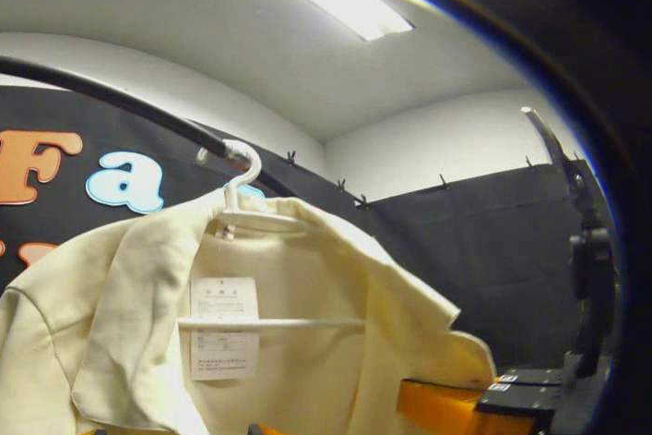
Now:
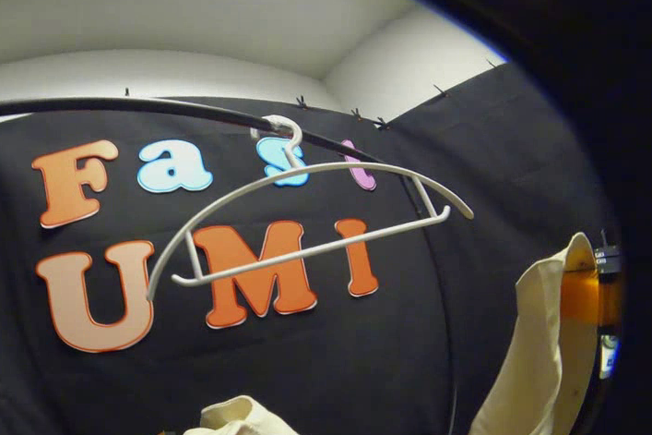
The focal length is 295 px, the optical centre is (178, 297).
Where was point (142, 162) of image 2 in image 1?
[99, 167]
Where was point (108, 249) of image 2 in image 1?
[24, 245]
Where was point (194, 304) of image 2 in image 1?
hidden
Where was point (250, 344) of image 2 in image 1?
hidden
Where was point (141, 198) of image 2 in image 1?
[81, 202]
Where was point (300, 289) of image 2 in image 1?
hidden
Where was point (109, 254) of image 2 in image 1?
[23, 250]
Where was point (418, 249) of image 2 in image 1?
hidden
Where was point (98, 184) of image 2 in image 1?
[45, 174]
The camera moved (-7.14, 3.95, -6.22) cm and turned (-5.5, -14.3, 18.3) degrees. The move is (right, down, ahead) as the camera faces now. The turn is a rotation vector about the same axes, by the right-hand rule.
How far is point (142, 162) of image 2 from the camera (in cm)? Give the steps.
Match in image 1: (99, 167)
Lens distortion: too large to triangulate
Depth by eye ≈ 91.0 cm
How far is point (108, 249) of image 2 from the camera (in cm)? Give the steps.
Match in image 1: (24, 245)
Lens distortion: too large to triangulate
Depth by eye ≈ 86.4 cm
